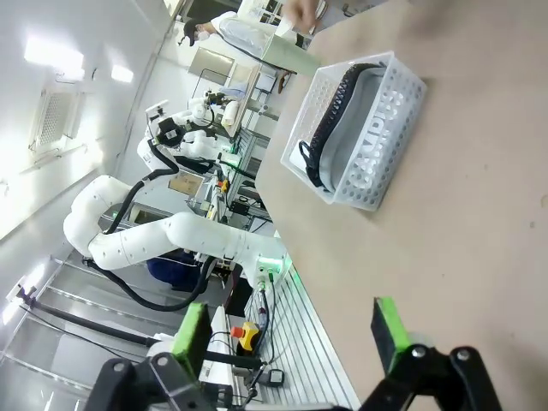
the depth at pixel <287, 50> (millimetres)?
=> around 787 millimetres
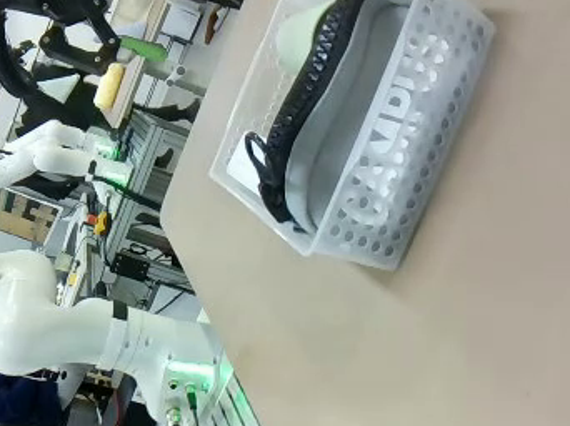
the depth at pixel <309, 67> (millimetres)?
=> around 418 millimetres
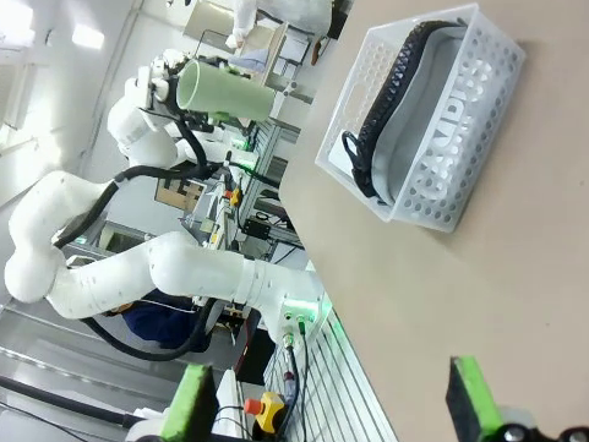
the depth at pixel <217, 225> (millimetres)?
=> around 2579 millimetres
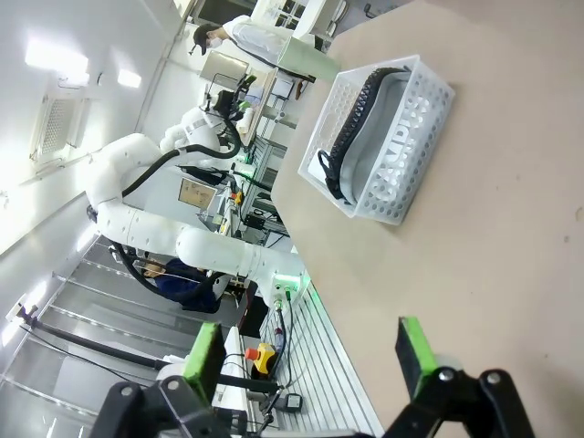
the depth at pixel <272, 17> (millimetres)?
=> around 3343 millimetres
